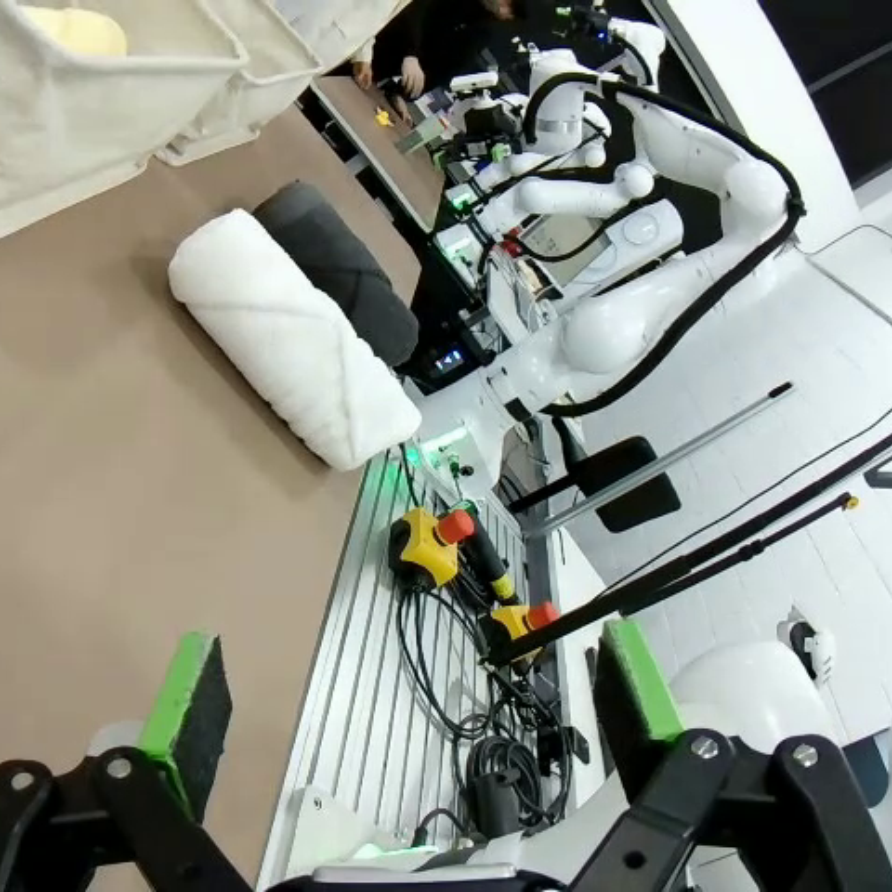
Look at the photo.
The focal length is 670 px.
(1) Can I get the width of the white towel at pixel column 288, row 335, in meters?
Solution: Close to 0.085 m.
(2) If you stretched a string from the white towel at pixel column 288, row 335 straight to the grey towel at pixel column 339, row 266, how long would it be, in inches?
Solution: About 7.2 in apart.
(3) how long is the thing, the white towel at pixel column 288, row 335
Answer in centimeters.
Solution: I make the white towel at pixel column 288, row 335 about 20.9 cm.
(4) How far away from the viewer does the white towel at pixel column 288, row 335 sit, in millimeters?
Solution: 459 mm or so.
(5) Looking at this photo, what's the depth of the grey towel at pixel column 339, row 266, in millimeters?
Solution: Close to 616 mm.
